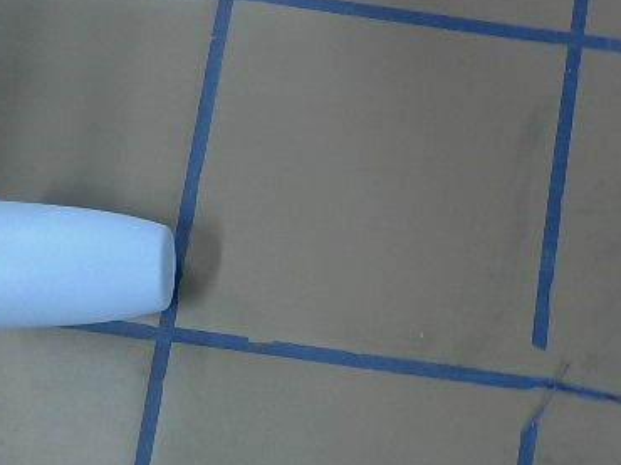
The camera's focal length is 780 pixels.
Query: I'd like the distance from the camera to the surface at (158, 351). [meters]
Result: 0.519 meters
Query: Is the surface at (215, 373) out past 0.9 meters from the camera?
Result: nope
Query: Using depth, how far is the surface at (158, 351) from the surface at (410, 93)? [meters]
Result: 0.241 meters
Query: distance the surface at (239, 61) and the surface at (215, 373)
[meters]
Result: 0.212 meters
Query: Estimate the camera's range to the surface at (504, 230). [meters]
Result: 0.514 meters
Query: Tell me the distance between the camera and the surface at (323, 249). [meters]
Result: 0.521 meters
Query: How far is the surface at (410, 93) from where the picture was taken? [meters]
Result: 0.533 meters
